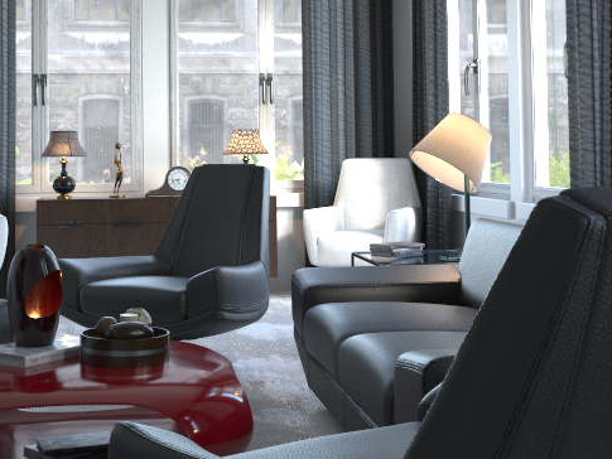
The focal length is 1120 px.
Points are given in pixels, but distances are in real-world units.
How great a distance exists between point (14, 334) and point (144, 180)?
154 inches

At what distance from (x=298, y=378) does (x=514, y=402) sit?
3.03 m

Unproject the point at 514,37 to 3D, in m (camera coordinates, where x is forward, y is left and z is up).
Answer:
(5.50, -1.03, 0.95)

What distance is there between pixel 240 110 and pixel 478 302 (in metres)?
3.57

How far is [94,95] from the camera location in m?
6.92

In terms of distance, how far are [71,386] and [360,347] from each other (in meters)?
0.76

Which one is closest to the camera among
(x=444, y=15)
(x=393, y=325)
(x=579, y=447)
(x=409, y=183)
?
(x=579, y=447)

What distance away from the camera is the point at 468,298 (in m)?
3.89

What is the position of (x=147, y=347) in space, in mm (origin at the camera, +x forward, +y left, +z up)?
(3004, 423, -310)

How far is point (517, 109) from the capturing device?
550cm

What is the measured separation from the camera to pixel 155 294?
4.23 meters

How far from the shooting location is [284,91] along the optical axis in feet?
23.3

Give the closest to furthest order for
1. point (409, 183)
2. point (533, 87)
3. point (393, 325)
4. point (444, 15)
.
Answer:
point (393, 325), point (533, 87), point (444, 15), point (409, 183)

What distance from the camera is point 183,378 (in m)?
2.92

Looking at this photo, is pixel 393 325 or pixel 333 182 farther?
pixel 333 182

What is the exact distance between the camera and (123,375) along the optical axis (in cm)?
291

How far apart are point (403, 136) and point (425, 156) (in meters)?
2.47

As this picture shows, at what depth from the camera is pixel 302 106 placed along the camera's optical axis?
7137mm

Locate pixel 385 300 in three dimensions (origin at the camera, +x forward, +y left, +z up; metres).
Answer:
(3.98, -0.28, -0.25)

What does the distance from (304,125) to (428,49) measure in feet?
3.09

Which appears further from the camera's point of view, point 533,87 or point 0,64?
point 0,64

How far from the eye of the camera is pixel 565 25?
16.5 ft

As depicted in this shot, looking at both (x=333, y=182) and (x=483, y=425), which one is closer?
(x=483, y=425)
